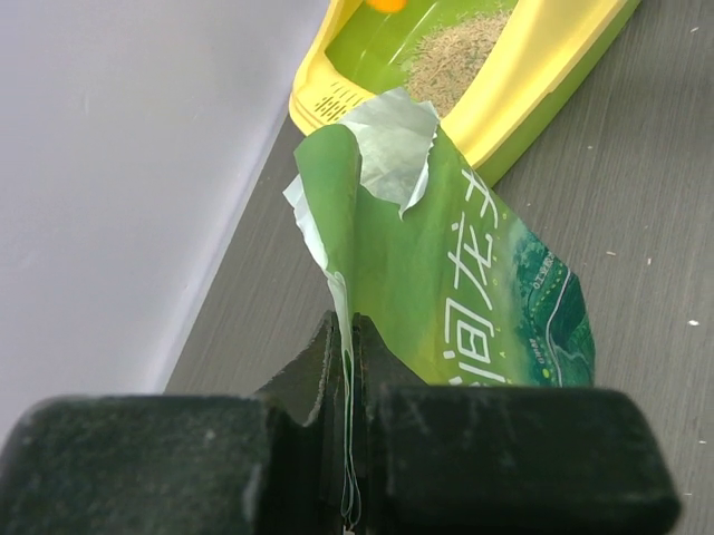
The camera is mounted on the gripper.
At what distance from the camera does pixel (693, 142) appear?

approximately 35.3 centimeters

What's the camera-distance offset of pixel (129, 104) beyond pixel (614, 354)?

approximately 16.9 centimeters

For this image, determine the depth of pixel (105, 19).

approximately 46.2 centimeters

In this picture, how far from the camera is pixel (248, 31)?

approximately 59.9 centimeters

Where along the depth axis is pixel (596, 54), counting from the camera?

approximately 39.2 centimeters

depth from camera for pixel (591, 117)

approximately 40.4 centimeters

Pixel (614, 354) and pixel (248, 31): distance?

approximately 58.8 centimeters

